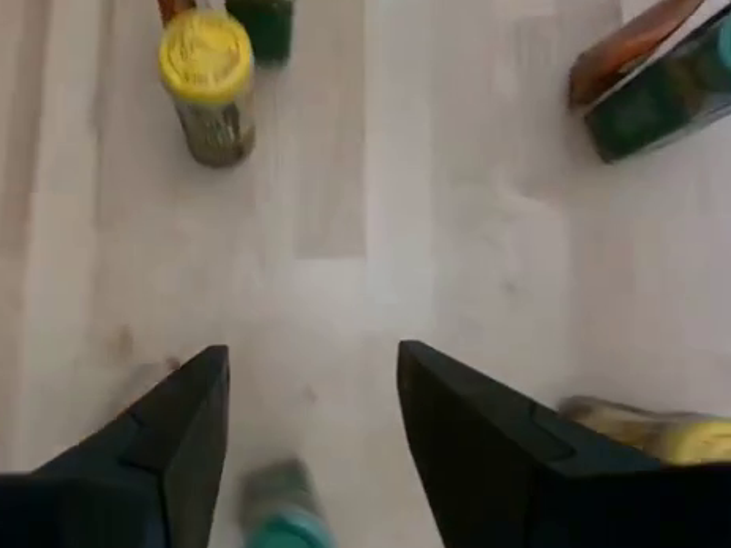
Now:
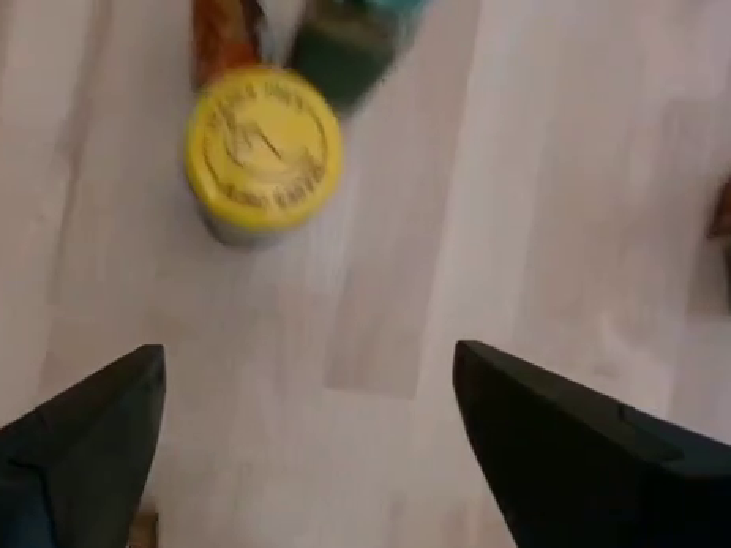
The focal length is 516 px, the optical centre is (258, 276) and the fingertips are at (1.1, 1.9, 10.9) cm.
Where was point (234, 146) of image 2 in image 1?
[186, 53]
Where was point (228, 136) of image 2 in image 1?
[181, 50]
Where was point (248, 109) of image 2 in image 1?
[191, 33]
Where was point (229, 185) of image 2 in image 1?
[186, 73]
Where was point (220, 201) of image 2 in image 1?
[182, 84]
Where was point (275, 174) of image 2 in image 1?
[212, 64]
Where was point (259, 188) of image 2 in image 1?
[203, 69]
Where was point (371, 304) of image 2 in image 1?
[320, 194]
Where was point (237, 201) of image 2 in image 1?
[191, 81]
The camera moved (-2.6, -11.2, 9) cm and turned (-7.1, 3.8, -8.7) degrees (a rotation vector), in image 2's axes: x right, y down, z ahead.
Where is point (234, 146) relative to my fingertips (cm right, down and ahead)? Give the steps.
Same point in image 1: (186, 53)
Lens distortion: small
Without the rotation = (186, 53) rotated by (7.1, -3.8, 8.7) degrees = (187, -42)
Parallax in y = -42 - 146 = -188 px
Pixels from centre = -42 - 276 = -318 px
Depth = (focal length * move down - pixels from centre * move ahead) / parallax = (516 * (-11.2) - (-318) * 9) / (-188) = (-5779.2 - (-2862)) / (-188) = -2917.2 / (-188) = 15.5 cm
Right of the camera = (x - centre x) * depth / focal length = (234 - 258) * 15.5 / 516 = -0.7 cm
Down from the camera = (y - centre y) * depth / focal length = (146 - 276) * 15.5 / 516 = -3.9 cm
Offset = (right, down, depth) - fingertips = (-0.7, -3.9, 15.5) - (1.1, 1.9, 10.9) = (-1.8, -5.8, 4.6) cm
Between the fingers? no
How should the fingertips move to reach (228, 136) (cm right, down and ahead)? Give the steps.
Same point in image 1: (181, 50)
Lens distortion: small
Without the rotation = (181, 50) rotated by (7.1, -3.8, 8.7) degrees = (182, -47)
Parallax in y = -47 - 136 = -183 px
Pixels from centre = -47 - 276 = -323 px
Depth = (focal length * move down - pixels from centre * move ahead) / parallax = (516 * (-11.2) - (-323) * 9) / (-183) = (-5779.2 - (-2907)) / (-183) = -2872.2 / (-183) = 15.7 cm
Right of the camera = (x - centre x) * depth / focal length = (228 - 258) * 15.7 / 516 = -0.9 cm
Down from the camera = (y - centre y) * depth / focal length = (136 - 276) * 15.7 / 516 = -4.3 cm
Offset = (right, down, depth) - fingertips = (-0.9, -4.3, 15.7) - (1.1, 1.9, 10.9) = (-2.0, -6.2, 4.8) cm
Between the fingers? no
